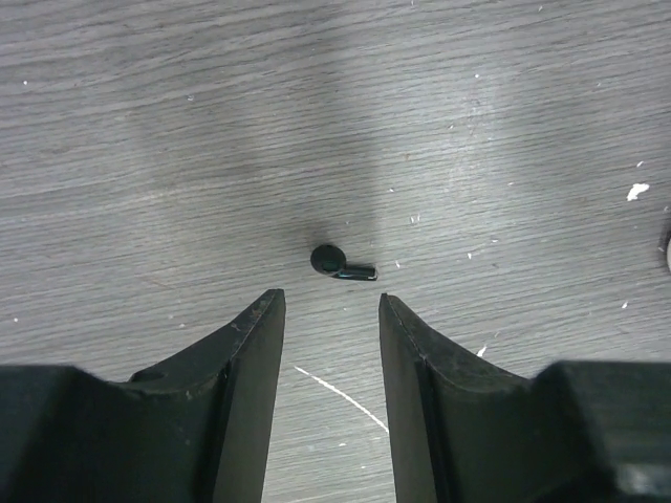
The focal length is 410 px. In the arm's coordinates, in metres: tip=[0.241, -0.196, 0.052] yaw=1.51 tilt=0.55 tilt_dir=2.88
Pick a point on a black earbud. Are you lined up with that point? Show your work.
Black earbud: pixel (327, 259)
Where the gripper would land: (321, 267)
Offset right in the picture ≈ 0.003 m
Offset up in the picture ≈ 0.003 m
Picture right, in the arm's axes = (cos(yaw), sin(yaw)) = (cos(1.51), sin(1.51)) = (0.061, 0.998)
Picture up, in the arm's axes = (-sin(yaw), cos(yaw)) = (-0.998, 0.061)
Move = offset right × picture right + offset up × picture up = 0.003 × (0.061, 0.998) + 0.003 × (-0.998, 0.061) = (-0.003, 0.003) m
Goal = tip + move = (0.241, -0.196) + (-0.003, 0.003) = (0.238, -0.193) m
Distance to move = √((-0.003)² + 0.003²) = 0.004 m
Lined up (within 0.02 m)? 0.004 < 0.02, so yes
